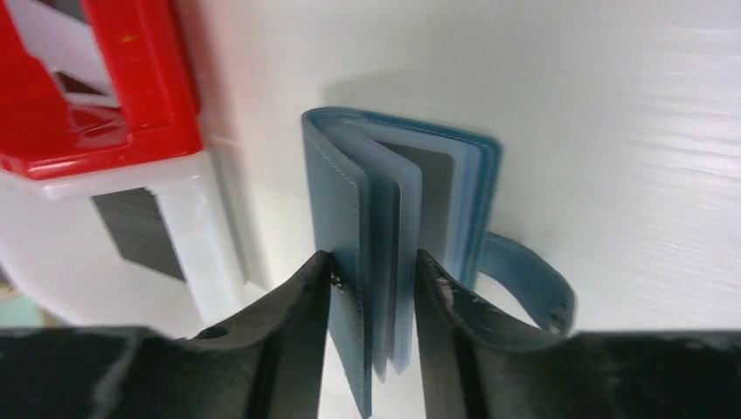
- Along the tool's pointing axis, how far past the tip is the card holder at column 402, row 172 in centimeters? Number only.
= 0.6
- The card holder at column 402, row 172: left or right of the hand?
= right
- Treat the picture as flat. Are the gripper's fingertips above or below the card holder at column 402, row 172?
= below
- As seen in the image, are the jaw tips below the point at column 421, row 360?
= no
